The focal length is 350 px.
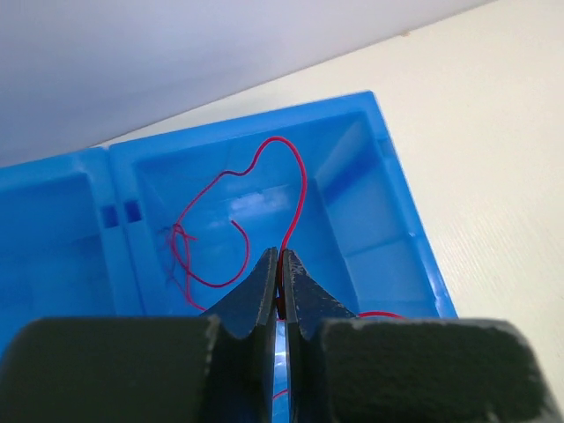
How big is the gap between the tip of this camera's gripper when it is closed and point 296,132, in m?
0.083

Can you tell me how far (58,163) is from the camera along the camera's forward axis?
0.166 m

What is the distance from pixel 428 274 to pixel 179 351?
0.574 feet

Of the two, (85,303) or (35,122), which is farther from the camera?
(85,303)

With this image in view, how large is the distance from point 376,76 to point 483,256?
0.646 feet

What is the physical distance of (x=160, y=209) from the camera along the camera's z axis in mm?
224

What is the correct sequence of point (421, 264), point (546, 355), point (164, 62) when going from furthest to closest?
point (546, 355) → point (164, 62) → point (421, 264)

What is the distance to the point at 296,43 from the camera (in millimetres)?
285

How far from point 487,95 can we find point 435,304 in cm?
27.7

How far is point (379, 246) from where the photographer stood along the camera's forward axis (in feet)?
0.726

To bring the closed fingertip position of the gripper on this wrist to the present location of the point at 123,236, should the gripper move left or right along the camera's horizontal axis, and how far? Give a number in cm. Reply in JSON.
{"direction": "left", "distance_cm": 7.5}

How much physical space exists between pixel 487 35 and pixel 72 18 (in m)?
0.397

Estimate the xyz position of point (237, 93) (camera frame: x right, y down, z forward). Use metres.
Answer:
(-0.042, -0.111, 0.310)

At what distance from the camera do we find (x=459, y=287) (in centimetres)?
30.2

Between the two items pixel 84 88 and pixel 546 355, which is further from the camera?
pixel 546 355

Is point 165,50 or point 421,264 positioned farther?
point 165,50

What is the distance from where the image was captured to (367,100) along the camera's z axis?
0.200 meters

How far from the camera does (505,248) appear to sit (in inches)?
12.51

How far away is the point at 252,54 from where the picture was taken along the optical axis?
0.885 ft

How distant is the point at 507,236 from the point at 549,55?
0.735 ft

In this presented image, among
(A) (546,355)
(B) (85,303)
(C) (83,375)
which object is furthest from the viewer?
(A) (546,355)

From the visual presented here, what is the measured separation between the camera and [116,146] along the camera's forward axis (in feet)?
0.564

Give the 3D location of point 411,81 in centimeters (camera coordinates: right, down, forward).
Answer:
(12.6, -13.5, 34.2)

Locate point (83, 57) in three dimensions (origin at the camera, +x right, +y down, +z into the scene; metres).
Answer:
(-0.116, -0.092, 0.198)

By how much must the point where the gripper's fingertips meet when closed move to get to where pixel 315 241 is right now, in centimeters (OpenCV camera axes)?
(2.8, 0.3, 13.9)

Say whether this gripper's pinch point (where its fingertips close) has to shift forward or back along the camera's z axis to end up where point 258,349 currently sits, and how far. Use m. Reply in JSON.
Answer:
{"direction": "back", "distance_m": 0.089}

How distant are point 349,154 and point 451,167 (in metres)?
0.154
